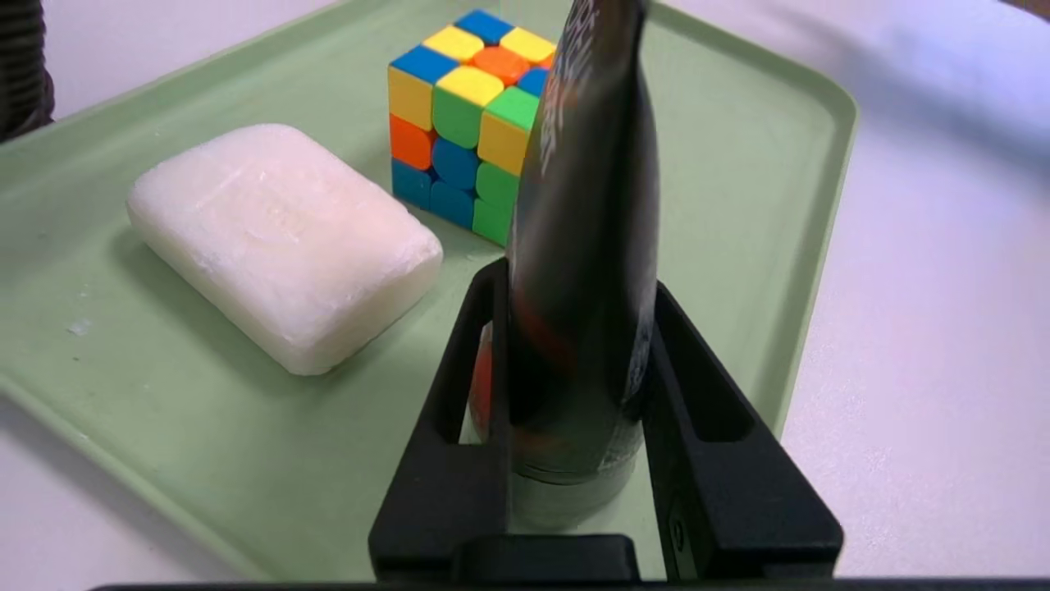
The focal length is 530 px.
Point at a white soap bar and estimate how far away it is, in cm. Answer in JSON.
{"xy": [280, 238], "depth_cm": 15.4}
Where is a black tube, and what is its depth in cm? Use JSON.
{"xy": [591, 165], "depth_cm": 7.6}
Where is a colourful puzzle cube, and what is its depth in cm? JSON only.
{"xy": [467, 115], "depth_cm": 16.9}
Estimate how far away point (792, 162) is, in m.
0.283
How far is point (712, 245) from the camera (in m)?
0.231
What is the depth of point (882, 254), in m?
0.252
